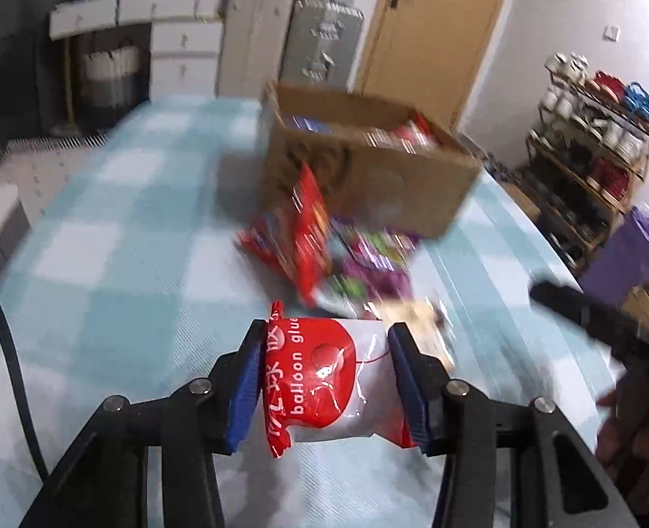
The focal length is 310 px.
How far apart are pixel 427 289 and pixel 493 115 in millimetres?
2683

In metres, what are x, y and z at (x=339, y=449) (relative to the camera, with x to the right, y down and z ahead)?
(0.008, 0.109, 0.155)

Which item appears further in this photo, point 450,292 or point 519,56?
point 519,56

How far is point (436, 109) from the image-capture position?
2404 mm

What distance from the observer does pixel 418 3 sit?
1637 millimetres

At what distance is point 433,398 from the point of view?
72 millimetres

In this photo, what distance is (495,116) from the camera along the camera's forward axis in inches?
84.79

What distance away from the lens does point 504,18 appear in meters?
1.72

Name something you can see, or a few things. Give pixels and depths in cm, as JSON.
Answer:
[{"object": "red-and-white packet", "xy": [333, 385], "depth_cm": 9.7}]

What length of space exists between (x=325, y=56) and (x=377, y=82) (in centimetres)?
91.5

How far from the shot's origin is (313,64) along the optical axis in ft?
4.77

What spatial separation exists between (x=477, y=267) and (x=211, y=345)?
0.32 m

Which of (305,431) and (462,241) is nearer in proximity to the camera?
(305,431)

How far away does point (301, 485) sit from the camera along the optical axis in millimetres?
136

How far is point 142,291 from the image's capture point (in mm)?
218

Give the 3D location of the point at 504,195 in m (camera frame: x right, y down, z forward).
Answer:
(0.381, -0.142, 0.554)

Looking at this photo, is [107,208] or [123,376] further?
[107,208]

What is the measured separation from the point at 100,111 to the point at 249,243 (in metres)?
1.90
